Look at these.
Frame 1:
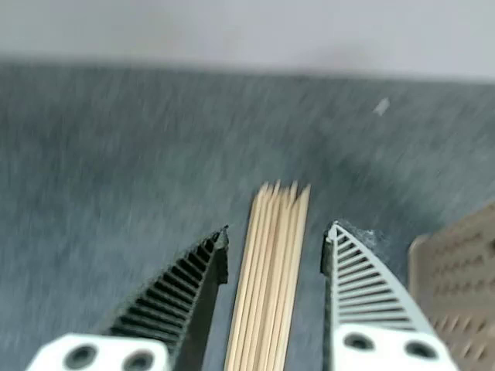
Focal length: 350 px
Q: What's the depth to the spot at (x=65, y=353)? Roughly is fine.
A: 71 mm
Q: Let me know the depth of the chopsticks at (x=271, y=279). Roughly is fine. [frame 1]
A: 320 mm
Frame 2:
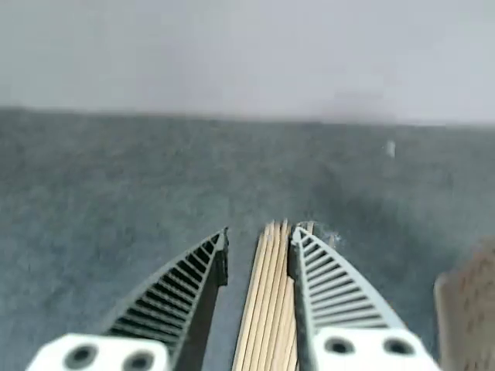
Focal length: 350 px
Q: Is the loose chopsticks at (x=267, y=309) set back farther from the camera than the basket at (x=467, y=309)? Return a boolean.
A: True
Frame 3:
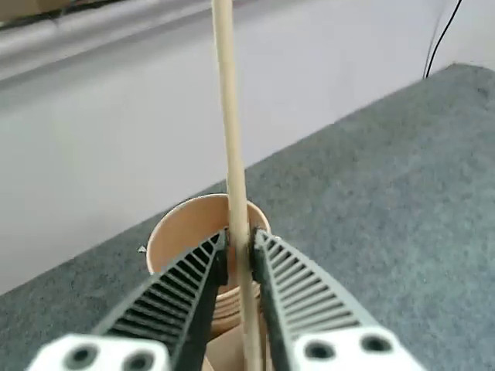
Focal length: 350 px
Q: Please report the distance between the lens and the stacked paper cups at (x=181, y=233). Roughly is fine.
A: 234 mm
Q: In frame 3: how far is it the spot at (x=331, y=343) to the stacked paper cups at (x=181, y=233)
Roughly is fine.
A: 172 mm
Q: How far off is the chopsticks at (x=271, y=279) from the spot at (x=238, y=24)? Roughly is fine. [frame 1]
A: 267 mm
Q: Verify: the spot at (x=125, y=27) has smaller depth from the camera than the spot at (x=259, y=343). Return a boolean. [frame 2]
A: False
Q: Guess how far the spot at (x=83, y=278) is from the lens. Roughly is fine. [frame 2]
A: 335 mm
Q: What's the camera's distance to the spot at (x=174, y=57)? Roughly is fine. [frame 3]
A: 386 mm
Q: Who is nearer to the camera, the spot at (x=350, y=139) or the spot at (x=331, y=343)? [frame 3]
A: The spot at (x=331, y=343)
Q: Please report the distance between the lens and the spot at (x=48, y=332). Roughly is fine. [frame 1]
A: 322 mm
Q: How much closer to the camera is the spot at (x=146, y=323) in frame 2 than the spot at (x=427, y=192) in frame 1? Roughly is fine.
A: 260 mm
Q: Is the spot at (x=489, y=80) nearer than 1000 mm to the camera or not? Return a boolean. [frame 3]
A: True
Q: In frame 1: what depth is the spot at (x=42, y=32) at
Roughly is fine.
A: 416 mm
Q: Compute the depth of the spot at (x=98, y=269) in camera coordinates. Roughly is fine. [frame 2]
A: 340 mm
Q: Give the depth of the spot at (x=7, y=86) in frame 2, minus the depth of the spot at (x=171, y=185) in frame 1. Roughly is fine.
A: 102 mm
